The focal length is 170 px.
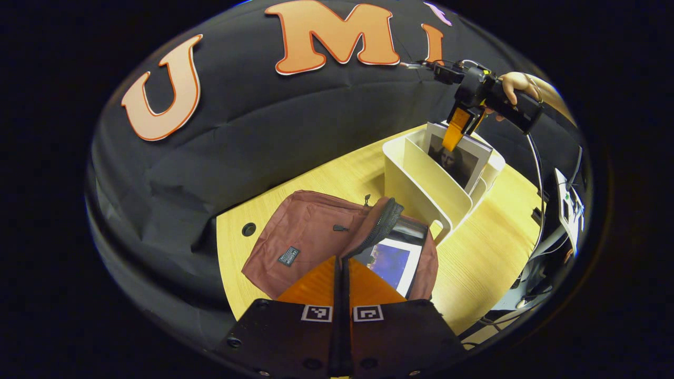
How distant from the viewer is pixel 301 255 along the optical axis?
340 millimetres

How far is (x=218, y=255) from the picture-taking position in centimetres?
43.5

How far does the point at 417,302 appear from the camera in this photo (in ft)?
0.203

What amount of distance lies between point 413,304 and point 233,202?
0.636 metres

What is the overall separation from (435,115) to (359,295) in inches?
38.13

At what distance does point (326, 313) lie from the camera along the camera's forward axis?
0.061m

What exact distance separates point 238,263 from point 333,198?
0.377 metres

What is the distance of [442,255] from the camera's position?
13.03 inches

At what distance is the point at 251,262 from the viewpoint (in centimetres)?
29.4

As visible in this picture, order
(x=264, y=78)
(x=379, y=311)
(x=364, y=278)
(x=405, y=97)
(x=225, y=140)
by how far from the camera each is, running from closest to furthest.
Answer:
1. (x=379, y=311)
2. (x=364, y=278)
3. (x=264, y=78)
4. (x=225, y=140)
5. (x=405, y=97)

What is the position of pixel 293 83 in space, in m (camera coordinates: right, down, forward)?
(-0.104, -0.302, 0.318)

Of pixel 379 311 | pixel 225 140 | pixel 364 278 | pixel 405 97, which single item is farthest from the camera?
pixel 405 97

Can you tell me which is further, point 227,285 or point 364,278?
point 227,285

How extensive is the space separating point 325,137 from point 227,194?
1.324ft

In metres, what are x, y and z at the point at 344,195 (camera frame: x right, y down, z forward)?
(0.026, 0.006, 0.540)

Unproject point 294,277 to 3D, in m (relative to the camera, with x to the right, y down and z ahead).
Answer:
(-0.086, 0.198, 0.302)

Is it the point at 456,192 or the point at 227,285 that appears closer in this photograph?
the point at 456,192

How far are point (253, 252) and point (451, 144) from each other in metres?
0.461

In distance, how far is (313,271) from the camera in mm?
114

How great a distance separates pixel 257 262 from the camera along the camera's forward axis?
0.984ft

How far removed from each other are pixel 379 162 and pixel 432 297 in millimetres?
536

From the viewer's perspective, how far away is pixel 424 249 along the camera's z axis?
1.000ft

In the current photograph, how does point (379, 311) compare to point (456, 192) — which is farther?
point (456, 192)
